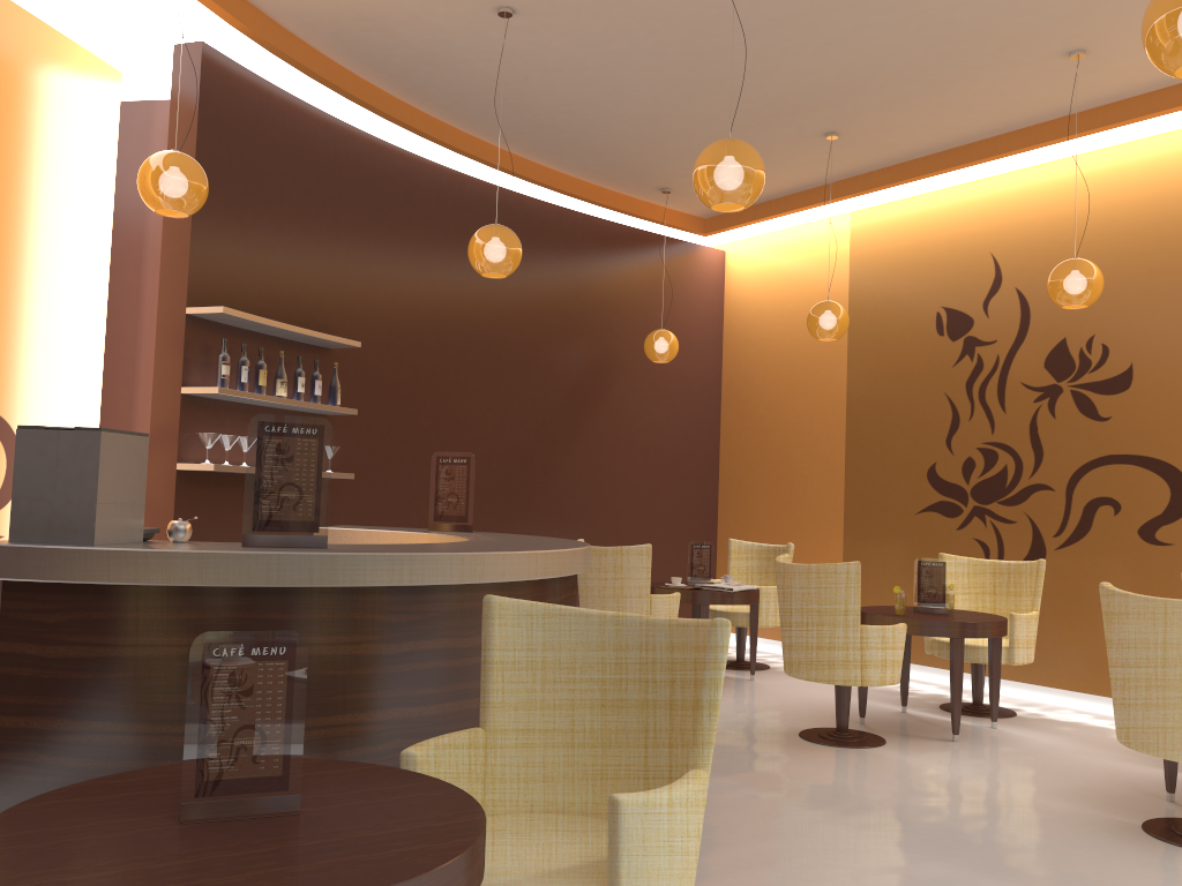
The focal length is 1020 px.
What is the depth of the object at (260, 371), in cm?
609.0
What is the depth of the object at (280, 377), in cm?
626.4
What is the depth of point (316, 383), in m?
6.511
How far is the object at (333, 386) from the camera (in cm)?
670.6
